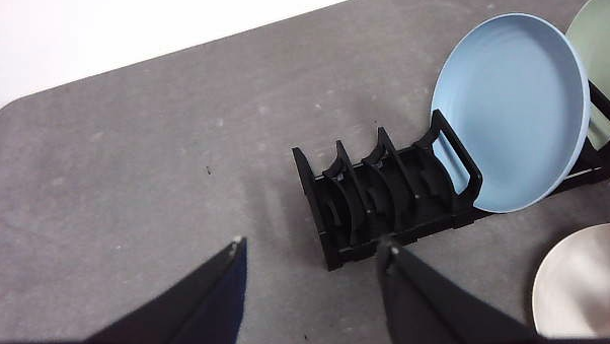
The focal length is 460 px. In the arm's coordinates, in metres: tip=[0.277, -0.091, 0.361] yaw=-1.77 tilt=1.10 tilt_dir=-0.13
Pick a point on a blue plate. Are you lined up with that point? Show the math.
Blue plate: pixel (513, 109)
Going straight down, the gripper lands: below the image
Error right in the image ≈ 0.178 m
Error up in the image ≈ 0.293 m
Image right, in the arm's axes = (cos(yaw), sin(yaw)) = (cos(-1.77), sin(-1.77)) = (-0.198, -0.980)
Image up, in the arm's axes = (-sin(yaw), cos(yaw)) = (0.980, -0.198)
Move = error right * image right + error up * image up = 0.178 * (-0.198, -0.980) + 0.293 * (0.980, -0.198) = (0.252, -0.232) m
Target = tip + move = (0.277, -0.091) + (0.252, -0.232) = (0.529, -0.323) m
Distance to move = sqrt(0.252^2 + (-0.232)^2) = 0.343 m
Lined up (within 0.02 m)? 0.343 >= 0.02, so no
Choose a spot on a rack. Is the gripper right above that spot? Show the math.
Rack: pixel (386, 194)
Going straight down, the gripper lands: below the image
Error right in the image ≈ 0.040 m
Error up in the image ≈ 0.259 m
Image right, in the arm's axes = (cos(yaw), sin(yaw)) = (cos(-1.77), sin(-1.77)) = (-0.198, -0.980)
Image up, in the arm's axes = (-sin(yaw), cos(yaw)) = (0.980, -0.198)
Move = error right * image right + error up * image up = 0.040 * (-0.198, -0.980) + 0.259 * (0.980, -0.198) = (0.246, -0.090) m
Target = tip + move = (0.277, -0.091) + (0.246, -0.090) = (0.523, -0.181) m
Distance to move = sqrt(0.246^2 + (-0.090)^2) = 0.262 m
Lined up (within 0.02 m)? 0.262 >= 0.02, so no
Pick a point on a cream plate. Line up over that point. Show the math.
Cream plate: pixel (579, 281)
Going straight down, the gripper lands: below the image
Error right in the image ≈ 0.214 m
Error up in the image ≈ 0.146 m
Image right, in the arm's axes = (cos(yaw), sin(yaw)) = (cos(-1.77), sin(-1.77)) = (-0.198, -0.980)
Image up, in the arm's axes = (-sin(yaw), cos(yaw)) = (0.980, -0.198)
Move = error right * image right + error up * image up = 0.214 * (-0.198, -0.980) + 0.146 * (0.980, -0.198) = (0.101, -0.239) m
Target = tip + move = (0.277, -0.091) + (0.101, -0.239) = (0.378, -0.330) m
Distance to move = sqrt(0.101^2 + (-0.239)^2) = 0.259 m
Lined up before moving (within 0.02 m)? 0.259 >= 0.02, so no
